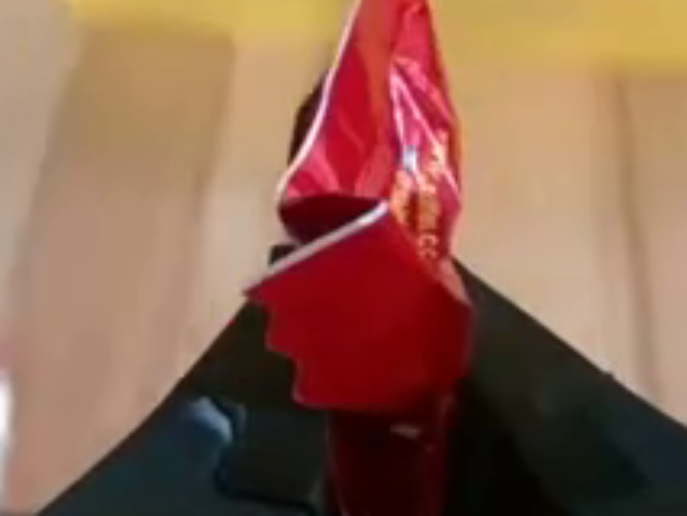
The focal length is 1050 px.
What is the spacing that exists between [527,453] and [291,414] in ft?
0.05

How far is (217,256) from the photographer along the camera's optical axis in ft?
0.79

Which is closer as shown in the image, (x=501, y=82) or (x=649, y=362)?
(x=649, y=362)

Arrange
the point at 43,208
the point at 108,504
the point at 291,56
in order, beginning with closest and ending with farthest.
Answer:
1. the point at 108,504
2. the point at 43,208
3. the point at 291,56

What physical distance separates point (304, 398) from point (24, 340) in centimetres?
17.1

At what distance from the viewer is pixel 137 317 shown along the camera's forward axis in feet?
0.77

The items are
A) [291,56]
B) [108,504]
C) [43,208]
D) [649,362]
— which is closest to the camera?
[108,504]

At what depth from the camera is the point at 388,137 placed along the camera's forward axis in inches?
3.69

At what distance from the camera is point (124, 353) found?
0.23 metres

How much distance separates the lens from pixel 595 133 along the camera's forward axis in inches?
10.12

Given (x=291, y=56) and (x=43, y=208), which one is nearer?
(x=43, y=208)

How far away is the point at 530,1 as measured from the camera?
0.25 m

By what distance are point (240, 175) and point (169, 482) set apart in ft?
0.63

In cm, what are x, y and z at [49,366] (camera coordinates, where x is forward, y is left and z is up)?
(22.9, 6.4, -2.3)

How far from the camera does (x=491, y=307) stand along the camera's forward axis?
0.307 feet

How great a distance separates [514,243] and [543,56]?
0.06 m

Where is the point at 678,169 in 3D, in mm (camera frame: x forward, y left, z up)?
(252, -79, 21)

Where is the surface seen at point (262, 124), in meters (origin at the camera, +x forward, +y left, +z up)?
(0.261, 0.020, 0.034)

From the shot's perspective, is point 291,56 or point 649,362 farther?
point 291,56

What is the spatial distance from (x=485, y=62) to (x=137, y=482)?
0.22 meters

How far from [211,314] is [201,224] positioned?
24 millimetres

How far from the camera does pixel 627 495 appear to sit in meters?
0.06

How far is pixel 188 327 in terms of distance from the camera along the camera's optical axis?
233mm
